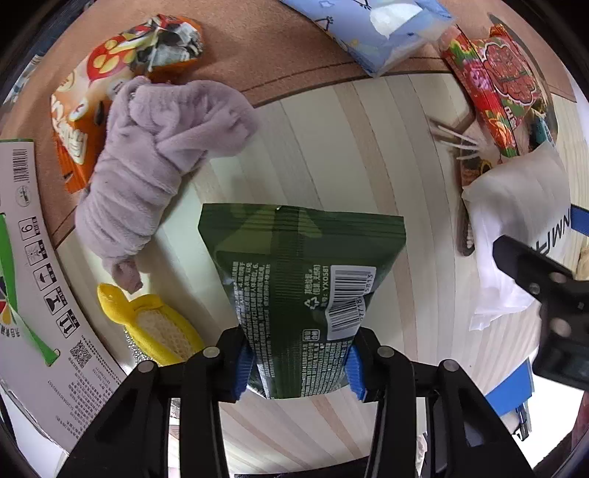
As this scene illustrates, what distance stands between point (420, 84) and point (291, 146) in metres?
0.06

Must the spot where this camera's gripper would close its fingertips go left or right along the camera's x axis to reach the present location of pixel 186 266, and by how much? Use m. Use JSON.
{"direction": "left", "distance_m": 0.046}

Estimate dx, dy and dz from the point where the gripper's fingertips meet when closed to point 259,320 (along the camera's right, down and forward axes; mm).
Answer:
(-12, -11, -57)

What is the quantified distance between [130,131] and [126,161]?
13 millimetres

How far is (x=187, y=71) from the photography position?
0.197 ft

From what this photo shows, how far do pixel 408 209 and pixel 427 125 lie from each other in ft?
0.12

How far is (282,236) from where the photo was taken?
0.07 m

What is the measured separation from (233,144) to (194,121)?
0.02 metres

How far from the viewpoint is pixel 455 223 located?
0.09m

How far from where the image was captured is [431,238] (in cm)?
8.6

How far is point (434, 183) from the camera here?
0.257 ft

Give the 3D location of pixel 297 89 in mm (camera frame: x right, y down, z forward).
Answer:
(0, -58, 66)

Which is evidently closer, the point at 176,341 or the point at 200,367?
the point at 200,367

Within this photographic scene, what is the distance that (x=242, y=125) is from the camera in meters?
0.07

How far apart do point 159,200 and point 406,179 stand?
9.6 centimetres

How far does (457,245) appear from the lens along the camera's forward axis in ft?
0.29

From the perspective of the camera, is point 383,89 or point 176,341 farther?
point 176,341

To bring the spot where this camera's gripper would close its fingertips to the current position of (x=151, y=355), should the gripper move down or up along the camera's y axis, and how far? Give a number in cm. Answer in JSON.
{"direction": "down", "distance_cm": 2.0}

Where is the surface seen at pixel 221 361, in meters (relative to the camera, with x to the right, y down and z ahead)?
(-0.027, 0.041, 0.071)

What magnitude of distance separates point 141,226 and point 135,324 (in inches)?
2.00

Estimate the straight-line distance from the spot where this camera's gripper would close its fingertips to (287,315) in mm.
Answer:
60

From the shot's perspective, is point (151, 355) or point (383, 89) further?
point (151, 355)

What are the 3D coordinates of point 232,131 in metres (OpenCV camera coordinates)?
(-0.022, -0.041, 0.069)

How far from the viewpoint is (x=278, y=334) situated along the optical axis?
0.250ft

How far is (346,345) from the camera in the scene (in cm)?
8.2
